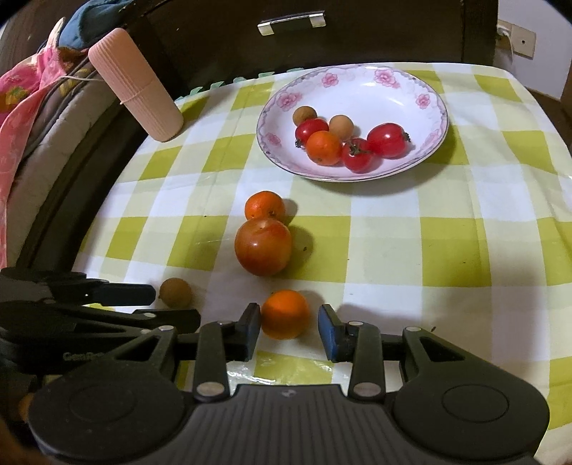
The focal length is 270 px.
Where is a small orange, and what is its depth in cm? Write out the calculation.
Pixel: (285, 312)
Opposite edges: (286, 289), (286, 338)
Apparent size = 338 - 289 = 49 px
True size ≈ 2.8 cm
Distance from the camera = focal length × true size / apparent size = 270 × 2.8 / 49 = 15.4 cm
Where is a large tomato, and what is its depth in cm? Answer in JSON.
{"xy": [263, 241], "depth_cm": 18.0}
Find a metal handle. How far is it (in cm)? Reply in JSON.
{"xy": [306, 20], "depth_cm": 24.2}
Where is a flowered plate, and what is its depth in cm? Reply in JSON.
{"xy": [374, 94], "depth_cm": 24.9}
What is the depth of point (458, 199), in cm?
18.5
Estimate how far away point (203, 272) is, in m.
0.226
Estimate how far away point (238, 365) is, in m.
0.182
